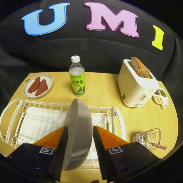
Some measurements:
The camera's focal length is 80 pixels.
For this image, determine the depth of the light wooden table at 105,89. No need to be exact. Answer in a sentence. The range from the camera to the light wooden table at 105,89 is 0.44 m.
What is the depth value of the white toaster at 135,87? No need to be exact. Answer in a sentence. Seen from the camera, the white toaster at 135,87 lies at a depth of 0.28 m.
Which of these is closer to the viewer: the small dish at 38,85 or the spot at 69,69? Answer in a sentence. Measured from the camera, the closer of the small dish at 38,85 and the spot at 69,69 is the spot at 69,69.
